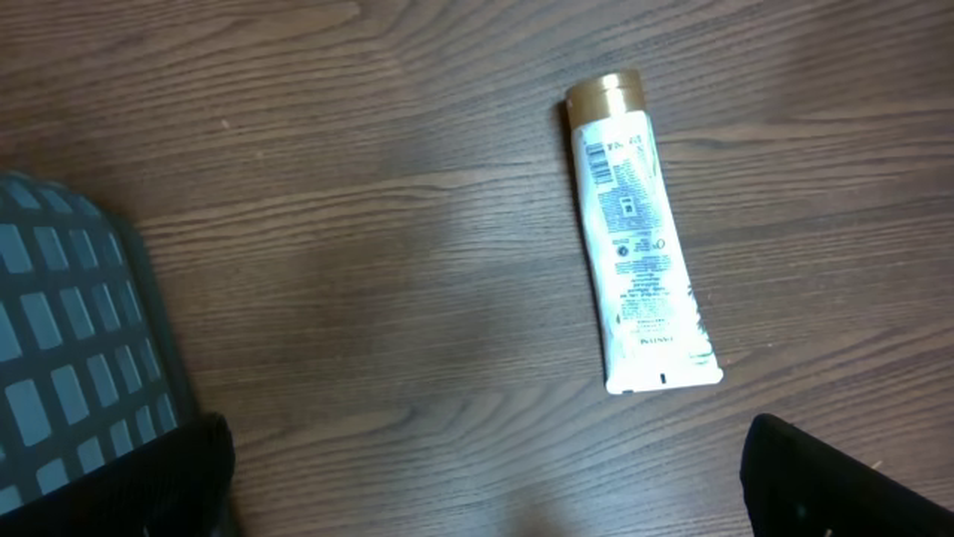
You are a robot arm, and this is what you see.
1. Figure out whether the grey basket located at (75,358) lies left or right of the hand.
left
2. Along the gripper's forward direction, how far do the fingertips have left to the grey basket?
11.0 centimetres
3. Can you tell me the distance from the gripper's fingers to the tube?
23.9 centimetres
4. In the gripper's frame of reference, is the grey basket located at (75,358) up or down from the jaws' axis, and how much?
down by 6.3 centimetres
